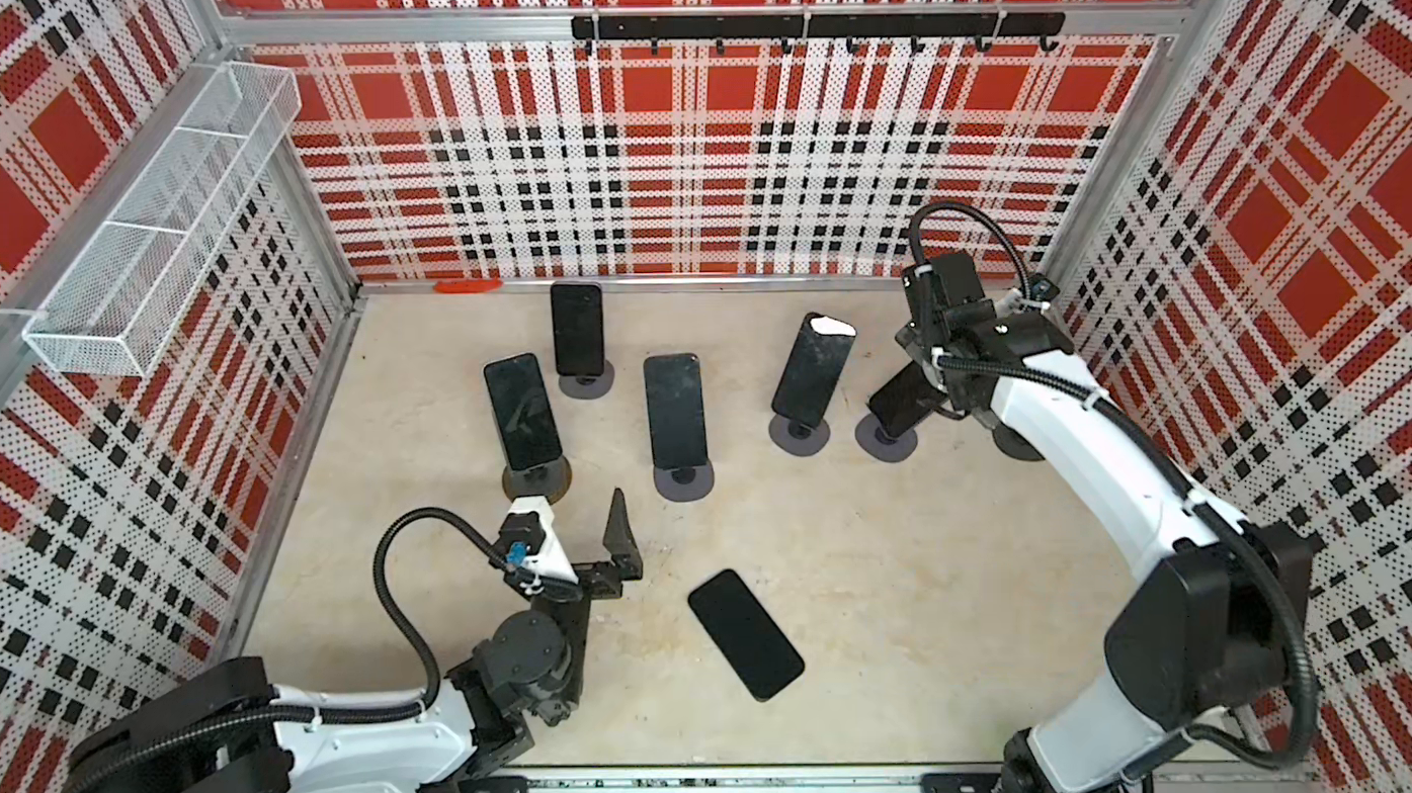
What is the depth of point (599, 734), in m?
0.805
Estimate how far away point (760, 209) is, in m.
1.194
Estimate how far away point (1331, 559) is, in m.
0.749
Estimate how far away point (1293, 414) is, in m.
0.794
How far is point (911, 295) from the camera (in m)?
0.692
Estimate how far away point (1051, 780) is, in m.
0.636
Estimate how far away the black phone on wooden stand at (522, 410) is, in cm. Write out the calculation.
Endpoints: (509, 356), (536, 465)
True size ≈ 14.2 cm
Size in pixels = √((536 − 509)² + (465 − 356)²) = 112 px
Focal length ≈ 740 px
Depth = focal length × true size ÷ size in pixels = 740 × 14.2 ÷ 112 = 93.8 cm
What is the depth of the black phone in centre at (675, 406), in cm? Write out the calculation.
Endpoints: (670, 352), (680, 460)
True size ≈ 13.7 cm
Size in pixels = √((680 − 670)² + (460 − 352)²) = 108 px
Depth = focal length × true size ÷ size in pixels = 740 × 13.7 ÷ 108 = 93.9 cm
